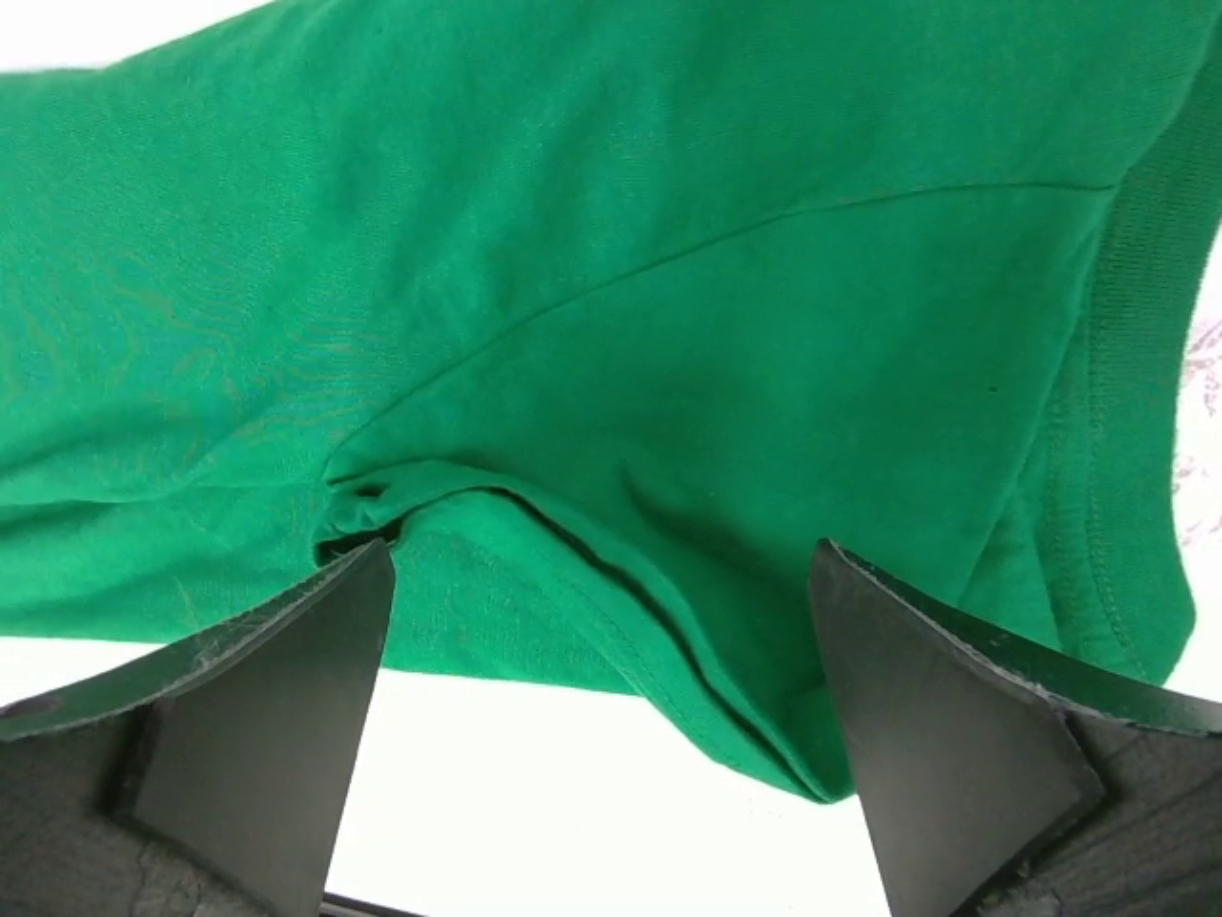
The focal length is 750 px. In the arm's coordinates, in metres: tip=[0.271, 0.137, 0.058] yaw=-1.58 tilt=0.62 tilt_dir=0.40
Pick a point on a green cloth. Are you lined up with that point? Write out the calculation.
Green cloth: at (608, 304)
Going straight down, the gripper lands at: (617, 534)
Gap right in the picture ~ -0.007 m
Gap up in the picture ~ 0.047 m
Picture right, in the arm's axes = (cos(yaw), sin(yaw)) = (cos(-1.58), sin(-1.58)) = (-0.009, -1.000)
Picture up, in the arm's axes = (-sin(yaw), cos(yaw)) = (1.000, -0.009)
Move = gap right * picture right + gap up * picture up = -0.007 * (-0.009, -1.000) + 0.047 * (1.000, -0.009) = (0.047, 0.007) m
New position = tip + move = (0.271, 0.137) + (0.047, 0.007) = (0.318, 0.144) m
Distance to move = sqrt(0.047**2 + 0.007**2) = 0.048 m
Lined up (within 0.02 m)? 0.048 >= 0.02, so no
